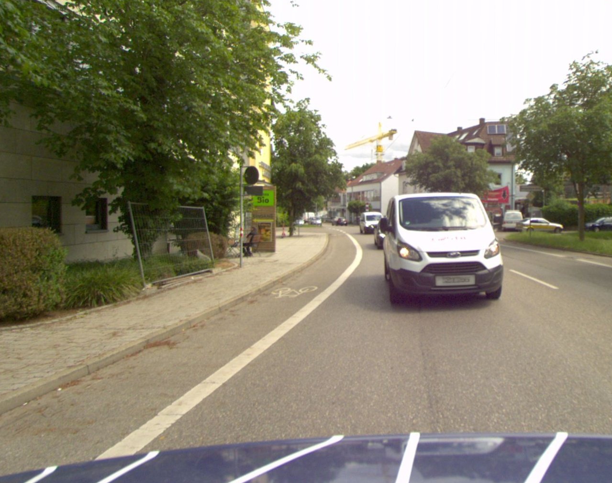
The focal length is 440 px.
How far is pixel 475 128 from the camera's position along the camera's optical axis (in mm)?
50209

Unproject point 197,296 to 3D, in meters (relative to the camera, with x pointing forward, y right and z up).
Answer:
(10.57, -2.19, -1.19)

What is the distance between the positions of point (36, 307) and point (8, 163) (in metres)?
4.25

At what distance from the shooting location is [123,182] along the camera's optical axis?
1059 cm

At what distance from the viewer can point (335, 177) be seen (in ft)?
115

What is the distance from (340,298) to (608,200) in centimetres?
4033

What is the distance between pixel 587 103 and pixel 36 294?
2092 centimetres

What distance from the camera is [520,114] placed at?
752 inches

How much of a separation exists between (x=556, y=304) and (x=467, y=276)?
1.85 m

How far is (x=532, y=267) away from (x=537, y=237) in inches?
511

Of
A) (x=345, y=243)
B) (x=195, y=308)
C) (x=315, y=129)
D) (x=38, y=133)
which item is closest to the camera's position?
(x=195, y=308)

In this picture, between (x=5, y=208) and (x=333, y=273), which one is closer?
(x=5, y=208)

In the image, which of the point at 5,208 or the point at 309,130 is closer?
the point at 5,208

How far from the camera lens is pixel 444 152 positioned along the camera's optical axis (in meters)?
38.9

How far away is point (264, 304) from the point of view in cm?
964

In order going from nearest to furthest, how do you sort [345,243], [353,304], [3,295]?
[3,295] < [353,304] < [345,243]

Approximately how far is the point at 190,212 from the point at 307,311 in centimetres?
865

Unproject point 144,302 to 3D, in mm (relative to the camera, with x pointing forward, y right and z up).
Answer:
(10144, -3086, -1211)

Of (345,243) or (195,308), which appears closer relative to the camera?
(195,308)

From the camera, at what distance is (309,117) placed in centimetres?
3556

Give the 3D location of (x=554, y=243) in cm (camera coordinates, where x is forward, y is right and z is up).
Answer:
(1916, 1216, -16)

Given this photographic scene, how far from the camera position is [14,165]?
10739mm

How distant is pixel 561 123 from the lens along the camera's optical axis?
644 inches
